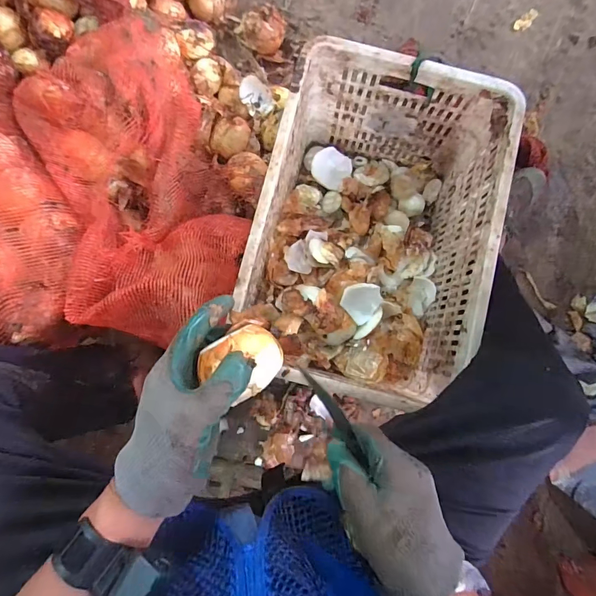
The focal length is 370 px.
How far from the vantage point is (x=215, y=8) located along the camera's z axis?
837 millimetres

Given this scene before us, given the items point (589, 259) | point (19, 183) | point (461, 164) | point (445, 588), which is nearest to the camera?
point (445, 588)

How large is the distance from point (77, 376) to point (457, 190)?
76.0 cm

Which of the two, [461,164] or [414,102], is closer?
[414,102]

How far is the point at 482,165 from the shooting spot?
639 mm

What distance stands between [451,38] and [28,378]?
111.9 cm

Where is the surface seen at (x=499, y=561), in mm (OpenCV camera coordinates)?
(435, 569, 802)

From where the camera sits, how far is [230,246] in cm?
64.3

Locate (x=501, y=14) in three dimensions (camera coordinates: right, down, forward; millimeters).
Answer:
(494, -690, 901)

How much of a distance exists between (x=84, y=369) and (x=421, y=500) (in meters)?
0.53

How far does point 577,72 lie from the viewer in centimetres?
90.2

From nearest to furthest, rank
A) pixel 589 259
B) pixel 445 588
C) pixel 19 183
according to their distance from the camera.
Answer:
pixel 445 588
pixel 19 183
pixel 589 259

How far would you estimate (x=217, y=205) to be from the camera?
2.417 ft

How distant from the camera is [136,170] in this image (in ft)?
2.39

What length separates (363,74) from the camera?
0.61m

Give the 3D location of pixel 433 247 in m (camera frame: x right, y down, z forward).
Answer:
(0.285, -0.106, 0.776)

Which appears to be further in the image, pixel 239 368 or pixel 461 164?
pixel 461 164

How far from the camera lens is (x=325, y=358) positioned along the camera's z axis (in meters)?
0.66

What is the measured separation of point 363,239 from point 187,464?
603 mm

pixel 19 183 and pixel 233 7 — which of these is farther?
pixel 233 7

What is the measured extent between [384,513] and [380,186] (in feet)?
2.11

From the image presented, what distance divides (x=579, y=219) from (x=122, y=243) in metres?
0.99

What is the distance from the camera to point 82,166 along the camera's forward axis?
2.133 feet
